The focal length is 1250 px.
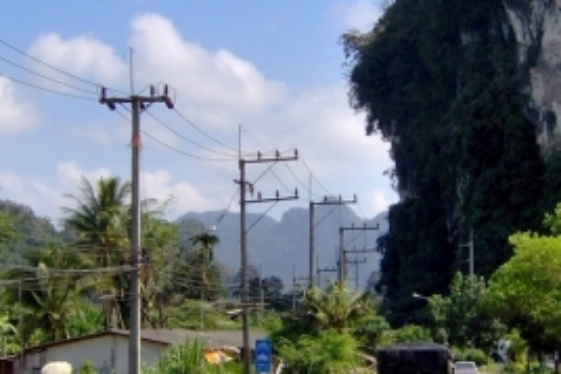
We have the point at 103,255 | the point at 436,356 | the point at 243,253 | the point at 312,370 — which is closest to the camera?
the point at 436,356

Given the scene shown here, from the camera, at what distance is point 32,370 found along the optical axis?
58.8 m

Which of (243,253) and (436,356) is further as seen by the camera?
(243,253)

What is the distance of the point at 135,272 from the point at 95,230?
107ft

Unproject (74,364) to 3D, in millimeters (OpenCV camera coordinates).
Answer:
(-9191, 7908, 56118)

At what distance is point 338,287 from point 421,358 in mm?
32863

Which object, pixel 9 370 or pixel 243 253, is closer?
pixel 243 253

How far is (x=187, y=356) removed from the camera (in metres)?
43.2

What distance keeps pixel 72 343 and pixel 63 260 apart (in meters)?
12.2

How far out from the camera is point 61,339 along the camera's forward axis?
6072 cm

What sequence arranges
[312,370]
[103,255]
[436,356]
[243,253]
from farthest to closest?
[103,255] > [312,370] > [243,253] > [436,356]

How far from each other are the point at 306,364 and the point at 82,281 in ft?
55.2

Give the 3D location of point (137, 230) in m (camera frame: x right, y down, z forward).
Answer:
(-4.16, 1.27, 36.26)

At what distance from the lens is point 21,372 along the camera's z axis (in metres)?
59.1

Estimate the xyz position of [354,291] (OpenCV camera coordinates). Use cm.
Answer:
(392, 551, 6627)

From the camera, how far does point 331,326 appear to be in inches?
2346

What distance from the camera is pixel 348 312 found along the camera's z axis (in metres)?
59.7

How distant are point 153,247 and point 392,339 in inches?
670

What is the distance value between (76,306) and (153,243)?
23.6 feet

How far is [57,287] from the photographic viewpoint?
66288 millimetres

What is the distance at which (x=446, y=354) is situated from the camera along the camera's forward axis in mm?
27239

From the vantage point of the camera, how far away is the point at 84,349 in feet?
183
